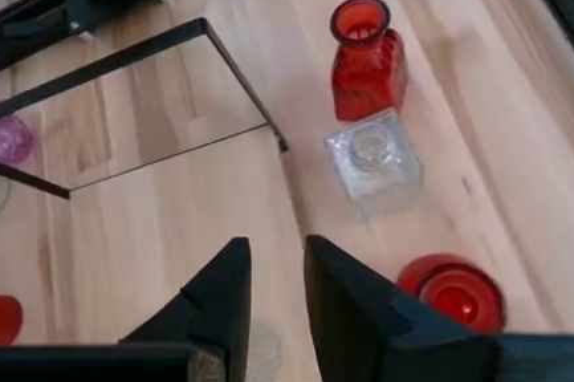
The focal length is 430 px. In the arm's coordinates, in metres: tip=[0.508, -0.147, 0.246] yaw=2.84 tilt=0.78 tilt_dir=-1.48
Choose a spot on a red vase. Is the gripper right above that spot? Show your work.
Red vase: at (370, 65)
Spot straight below the gripper: (363, 309)
Error right in the image ≈ 0.026 m
Error up in the image ≈ 0.155 m
Image right, in the arm's axes = (cos(yaw), sin(yaw)) = (cos(2.84), sin(2.84)) = (-0.955, 0.297)
Image up, in the arm's axes = (-sin(yaw), cos(yaw)) = (-0.297, -0.955)
Move = error right × image right + error up × image up = 0.026 × (-0.955, 0.297) + 0.155 × (-0.297, -0.955) = (-0.071, -0.140) m
Goal = tip + move = (0.508, -0.147) + (-0.071, -0.140) = (0.437, -0.287) m
Distance to move = √((-0.071)² + (-0.140)²) = 0.157 m
Lined up (within 0.02 m)? 0.157 ≥ 0.02, so no
